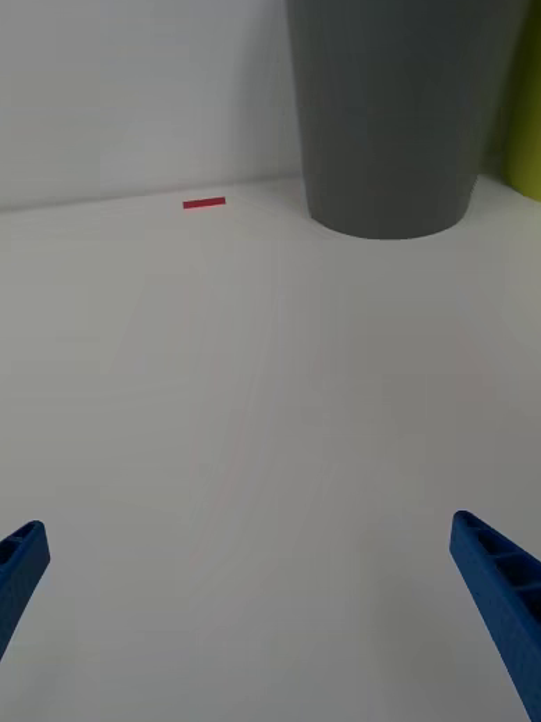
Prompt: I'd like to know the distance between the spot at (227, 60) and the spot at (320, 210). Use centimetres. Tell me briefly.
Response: Roughly 18.2 centimeters.

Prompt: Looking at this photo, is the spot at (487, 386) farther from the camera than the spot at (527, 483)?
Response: yep

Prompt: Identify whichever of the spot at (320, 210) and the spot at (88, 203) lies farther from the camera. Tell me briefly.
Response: The spot at (88, 203) lies farther out.

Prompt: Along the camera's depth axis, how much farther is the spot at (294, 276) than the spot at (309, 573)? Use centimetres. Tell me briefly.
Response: My estimate is 20.6 centimeters.

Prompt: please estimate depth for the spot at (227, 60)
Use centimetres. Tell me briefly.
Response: That's 54.2 centimeters.

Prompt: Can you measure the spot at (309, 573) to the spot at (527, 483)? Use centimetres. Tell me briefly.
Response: They're about 12.4 centimeters apart.

